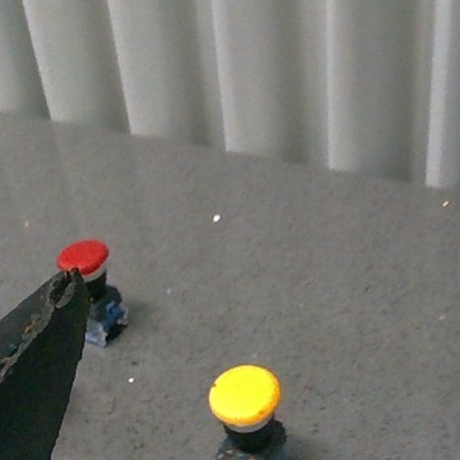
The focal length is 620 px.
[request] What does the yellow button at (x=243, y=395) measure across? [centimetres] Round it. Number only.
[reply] 4
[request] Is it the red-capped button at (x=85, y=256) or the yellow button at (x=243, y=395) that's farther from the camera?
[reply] red-capped button
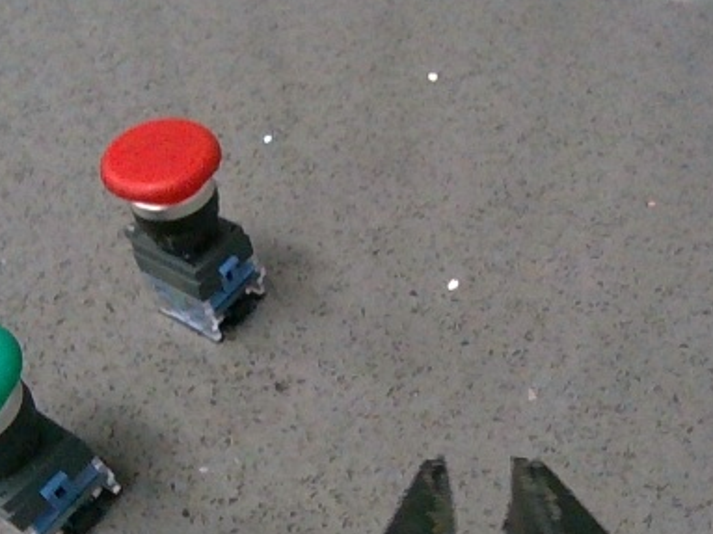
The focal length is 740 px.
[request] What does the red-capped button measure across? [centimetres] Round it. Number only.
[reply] 4
